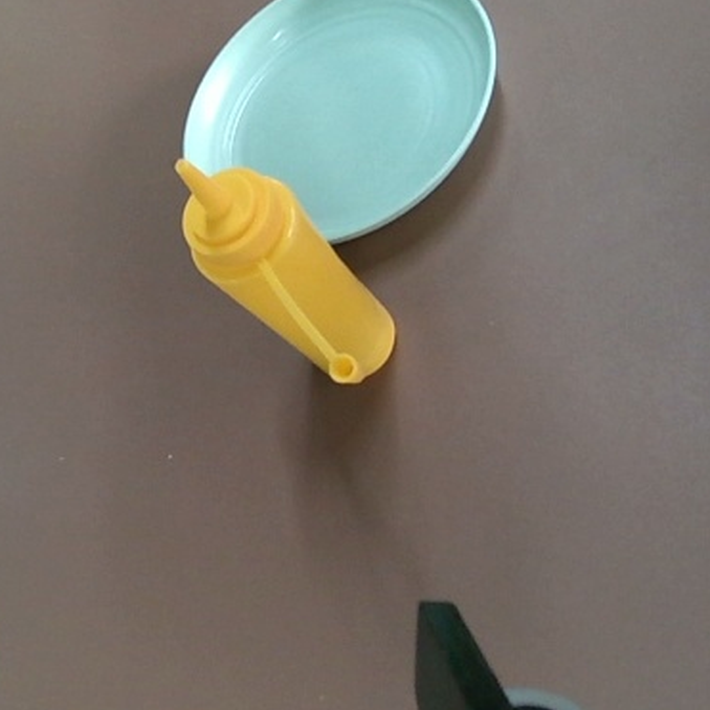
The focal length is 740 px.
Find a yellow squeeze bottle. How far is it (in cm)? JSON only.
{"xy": [253, 240], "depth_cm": 26.9}
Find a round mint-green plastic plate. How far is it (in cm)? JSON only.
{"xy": [351, 94], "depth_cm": 45.9}
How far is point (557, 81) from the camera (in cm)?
40.1
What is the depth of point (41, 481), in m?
0.47
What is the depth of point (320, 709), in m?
0.34
